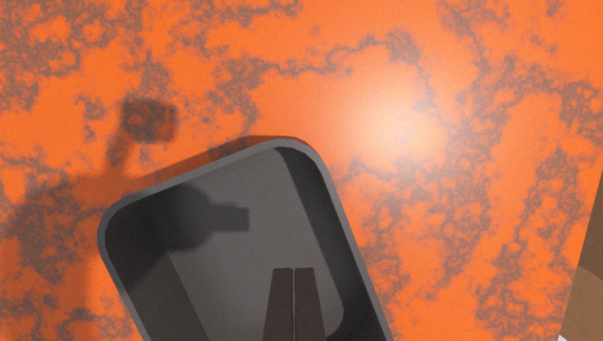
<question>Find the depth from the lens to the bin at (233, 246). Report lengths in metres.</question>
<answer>Around 0.265 m.</answer>
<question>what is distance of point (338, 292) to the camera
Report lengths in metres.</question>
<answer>Around 0.273 m.</answer>
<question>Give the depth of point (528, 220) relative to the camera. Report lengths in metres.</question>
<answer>Around 0.270 m.</answer>
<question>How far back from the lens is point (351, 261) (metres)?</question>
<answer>Around 0.269 m.</answer>
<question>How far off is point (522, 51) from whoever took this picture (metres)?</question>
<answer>Around 0.251 m.</answer>
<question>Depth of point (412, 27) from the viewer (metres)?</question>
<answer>Around 0.247 m.</answer>
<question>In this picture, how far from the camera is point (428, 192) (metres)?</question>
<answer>Around 0.265 m.</answer>
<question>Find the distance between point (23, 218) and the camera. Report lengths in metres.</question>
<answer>Around 0.262 m.</answer>
